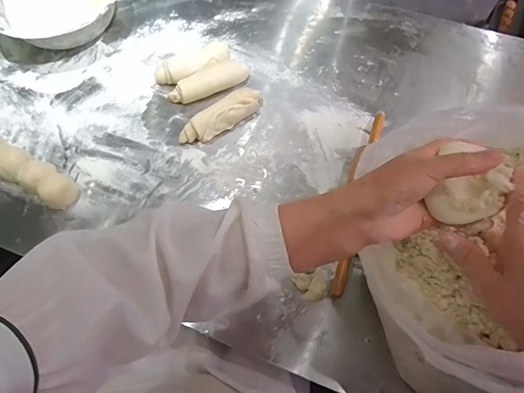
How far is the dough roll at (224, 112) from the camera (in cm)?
63.4
